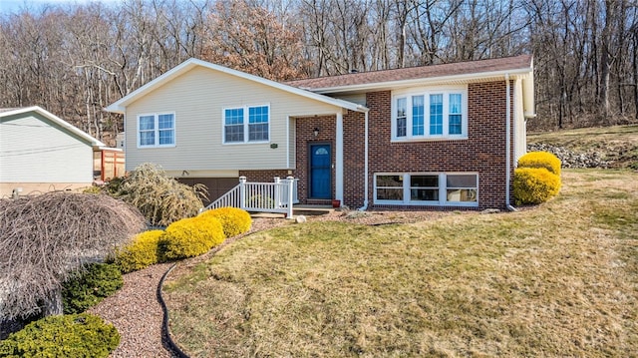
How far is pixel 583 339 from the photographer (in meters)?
5.11

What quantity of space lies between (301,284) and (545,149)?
63.9 feet

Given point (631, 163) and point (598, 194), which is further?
point (631, 163)

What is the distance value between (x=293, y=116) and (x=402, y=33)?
19.6m

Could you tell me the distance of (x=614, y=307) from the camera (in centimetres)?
569

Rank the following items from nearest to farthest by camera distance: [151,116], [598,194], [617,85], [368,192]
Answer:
1. [598,194]
2. [368,192]
3. [151,116]
4. [617,85]

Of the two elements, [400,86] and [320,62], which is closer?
[400,86]

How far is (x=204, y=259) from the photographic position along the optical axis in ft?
28.2

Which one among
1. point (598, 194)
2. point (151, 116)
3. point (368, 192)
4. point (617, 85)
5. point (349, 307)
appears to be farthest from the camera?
point (617, 85)

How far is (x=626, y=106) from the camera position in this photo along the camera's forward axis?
28406 mm

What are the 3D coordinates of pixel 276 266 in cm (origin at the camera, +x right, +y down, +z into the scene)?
(-79, 163, 783)

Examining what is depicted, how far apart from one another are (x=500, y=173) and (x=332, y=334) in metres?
8.36

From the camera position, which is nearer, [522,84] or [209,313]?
[209,313]

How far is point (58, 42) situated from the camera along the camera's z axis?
120ft

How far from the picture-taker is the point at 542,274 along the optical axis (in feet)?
21.9

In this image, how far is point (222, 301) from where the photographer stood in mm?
6805

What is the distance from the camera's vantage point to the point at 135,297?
7344 mm

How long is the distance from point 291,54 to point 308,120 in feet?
58.8

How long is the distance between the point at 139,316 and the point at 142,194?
6.06m

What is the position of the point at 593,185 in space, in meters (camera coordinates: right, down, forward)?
(8.33, 0.21, 12.80)

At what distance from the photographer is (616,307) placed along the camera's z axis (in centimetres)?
568

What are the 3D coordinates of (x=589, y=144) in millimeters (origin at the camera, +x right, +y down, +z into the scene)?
(13624, -1756, 21250)

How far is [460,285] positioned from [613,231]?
13.4ft
